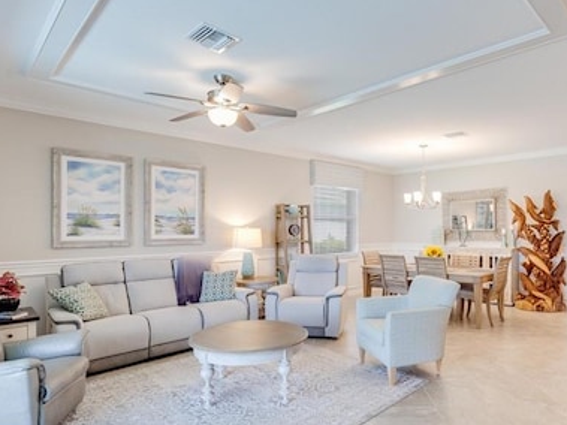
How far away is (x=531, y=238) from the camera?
20.4ft

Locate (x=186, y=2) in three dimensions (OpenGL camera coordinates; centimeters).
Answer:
(-54, 122, -262)

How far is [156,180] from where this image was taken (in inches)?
214

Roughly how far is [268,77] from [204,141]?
2374 mm

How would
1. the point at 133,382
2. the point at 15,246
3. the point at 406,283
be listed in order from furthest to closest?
the point at 406,283, the point at 15,246, the point at 133,382

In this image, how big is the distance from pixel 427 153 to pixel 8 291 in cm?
582

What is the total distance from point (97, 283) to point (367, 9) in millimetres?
3652

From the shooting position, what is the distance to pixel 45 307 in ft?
15.0

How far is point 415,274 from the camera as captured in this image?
5471mm

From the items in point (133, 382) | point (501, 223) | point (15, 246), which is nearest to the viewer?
point (133, 382)

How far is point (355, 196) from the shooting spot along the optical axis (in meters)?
8.11

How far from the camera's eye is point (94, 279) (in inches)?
176

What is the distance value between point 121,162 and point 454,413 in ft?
14.5

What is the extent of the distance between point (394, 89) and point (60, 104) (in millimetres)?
3383

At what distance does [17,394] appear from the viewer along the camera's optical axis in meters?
2.53

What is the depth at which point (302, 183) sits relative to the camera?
707cm

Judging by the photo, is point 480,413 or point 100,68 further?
point 100,68

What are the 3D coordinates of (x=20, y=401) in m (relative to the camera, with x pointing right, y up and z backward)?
(-1.51, -1.11, -2.54)

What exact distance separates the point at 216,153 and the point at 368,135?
2.13m

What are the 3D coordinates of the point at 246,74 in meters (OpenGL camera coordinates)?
(-0.28, 1.15, -3.65)

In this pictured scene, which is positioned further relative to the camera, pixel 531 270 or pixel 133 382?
pixel 531 270

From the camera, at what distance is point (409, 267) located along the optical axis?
5756mm

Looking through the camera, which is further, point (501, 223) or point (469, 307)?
point (501, 223)
